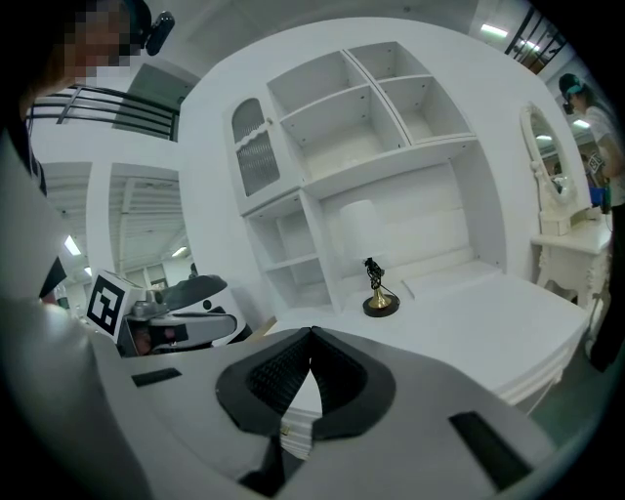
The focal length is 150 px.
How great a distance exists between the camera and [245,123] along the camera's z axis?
1.707 ft

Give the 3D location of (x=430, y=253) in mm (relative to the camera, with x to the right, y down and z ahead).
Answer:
(562, 12, 598)

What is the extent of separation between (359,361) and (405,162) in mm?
656

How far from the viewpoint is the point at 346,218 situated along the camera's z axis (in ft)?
1.484

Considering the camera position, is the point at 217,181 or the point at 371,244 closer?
the point at 371,244

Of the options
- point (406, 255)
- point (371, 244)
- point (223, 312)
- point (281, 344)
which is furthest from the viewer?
point (223, 312)

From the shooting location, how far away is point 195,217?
113.9 cm

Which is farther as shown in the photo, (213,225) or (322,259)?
(213,225)

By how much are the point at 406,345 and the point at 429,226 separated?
550 millimetres

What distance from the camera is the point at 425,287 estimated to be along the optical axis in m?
0.494

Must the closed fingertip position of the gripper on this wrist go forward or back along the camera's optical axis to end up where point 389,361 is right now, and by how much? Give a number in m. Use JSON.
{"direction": "back", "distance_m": 0.044}

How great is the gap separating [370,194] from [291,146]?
1.359ft

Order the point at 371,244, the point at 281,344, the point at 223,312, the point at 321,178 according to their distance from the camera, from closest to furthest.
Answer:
1. the point at 281,344
2. the point at 371,244
3. the point at 321,178
4. the point at 223,312

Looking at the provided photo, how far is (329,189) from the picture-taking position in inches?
23.96

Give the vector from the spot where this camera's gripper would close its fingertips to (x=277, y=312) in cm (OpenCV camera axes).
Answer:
(-15.1, 22.3, 52.3)

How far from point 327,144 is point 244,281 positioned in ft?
3.378

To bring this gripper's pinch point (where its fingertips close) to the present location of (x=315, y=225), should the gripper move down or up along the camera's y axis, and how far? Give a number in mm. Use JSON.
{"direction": "up", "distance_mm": 148}

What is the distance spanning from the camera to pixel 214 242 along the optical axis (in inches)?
42.45

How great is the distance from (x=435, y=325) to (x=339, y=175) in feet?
1.807

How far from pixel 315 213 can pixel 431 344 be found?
572 mm

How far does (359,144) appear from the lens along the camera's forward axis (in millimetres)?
612

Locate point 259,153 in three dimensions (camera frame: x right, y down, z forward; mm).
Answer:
(-219, -399, 522)

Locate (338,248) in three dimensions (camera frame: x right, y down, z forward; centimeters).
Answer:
(13.0, -1.2, 74.4)

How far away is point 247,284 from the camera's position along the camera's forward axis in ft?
3.316

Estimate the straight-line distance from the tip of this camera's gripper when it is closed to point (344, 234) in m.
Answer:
0.404

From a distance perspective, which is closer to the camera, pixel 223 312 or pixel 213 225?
pixel 223 312

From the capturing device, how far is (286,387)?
0.073m
